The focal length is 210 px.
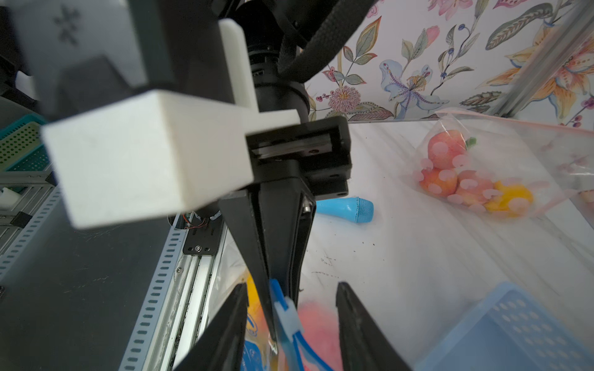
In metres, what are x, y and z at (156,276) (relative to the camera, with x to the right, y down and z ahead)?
(-0.262, 0.181, 0.407)

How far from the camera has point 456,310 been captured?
33.4cm

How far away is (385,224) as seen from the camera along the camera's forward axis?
1.384 feet

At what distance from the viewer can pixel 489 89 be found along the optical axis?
22.06 inches

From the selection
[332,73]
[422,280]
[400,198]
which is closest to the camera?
[422,280]

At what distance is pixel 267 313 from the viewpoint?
101 millimetres

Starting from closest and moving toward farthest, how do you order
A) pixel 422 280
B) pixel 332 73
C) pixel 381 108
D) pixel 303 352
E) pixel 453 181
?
1. pixel 303 352
2. pixel 422 280
3. pixel 453 181
4. pixel 332 73
5. pixel 381 108

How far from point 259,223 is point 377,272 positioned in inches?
13.80

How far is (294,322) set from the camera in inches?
3.77

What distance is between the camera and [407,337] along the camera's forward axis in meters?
0.321

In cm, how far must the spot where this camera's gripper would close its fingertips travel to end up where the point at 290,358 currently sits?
2.9

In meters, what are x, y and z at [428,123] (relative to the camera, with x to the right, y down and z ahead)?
(0.379, -0.138, 0.566)

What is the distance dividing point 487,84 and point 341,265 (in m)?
0.600

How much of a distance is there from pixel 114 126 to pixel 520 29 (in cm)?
74.2

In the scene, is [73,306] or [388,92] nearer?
[73,306]

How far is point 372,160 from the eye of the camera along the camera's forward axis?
51.2 cm

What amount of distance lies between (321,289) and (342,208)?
14.3 centimetres

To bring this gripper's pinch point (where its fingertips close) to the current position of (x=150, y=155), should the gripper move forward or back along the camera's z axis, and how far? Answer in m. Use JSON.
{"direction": "back", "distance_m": 0.056}

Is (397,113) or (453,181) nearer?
(453,181)

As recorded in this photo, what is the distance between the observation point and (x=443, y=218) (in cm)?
42.0

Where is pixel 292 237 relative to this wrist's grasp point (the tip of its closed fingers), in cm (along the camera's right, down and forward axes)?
(0.1, -2.4, 0.3)

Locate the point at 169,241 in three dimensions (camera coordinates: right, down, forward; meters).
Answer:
(-0.259, 0.127, 0.446)

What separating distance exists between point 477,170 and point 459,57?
31.3 cm

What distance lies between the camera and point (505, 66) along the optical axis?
51.5cm

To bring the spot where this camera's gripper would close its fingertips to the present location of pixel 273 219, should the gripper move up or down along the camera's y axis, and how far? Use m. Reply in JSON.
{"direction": "up", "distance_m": 0.032}

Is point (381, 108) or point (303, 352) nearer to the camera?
point (303, 352)

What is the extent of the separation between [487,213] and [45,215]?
1.002 metres
